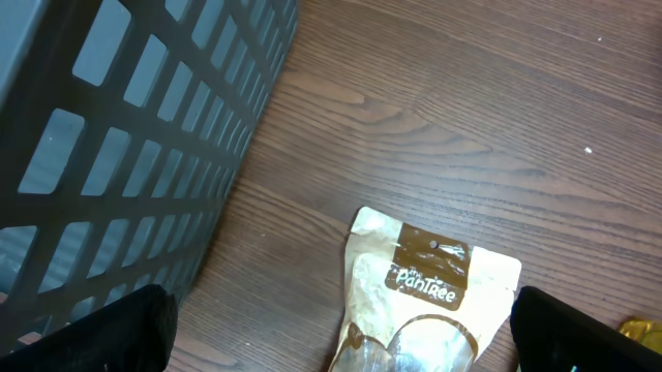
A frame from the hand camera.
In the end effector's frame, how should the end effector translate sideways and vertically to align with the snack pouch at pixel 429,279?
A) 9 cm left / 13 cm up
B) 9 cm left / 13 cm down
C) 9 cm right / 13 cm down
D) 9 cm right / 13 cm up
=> C)
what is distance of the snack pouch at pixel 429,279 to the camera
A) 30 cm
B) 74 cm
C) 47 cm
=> A)
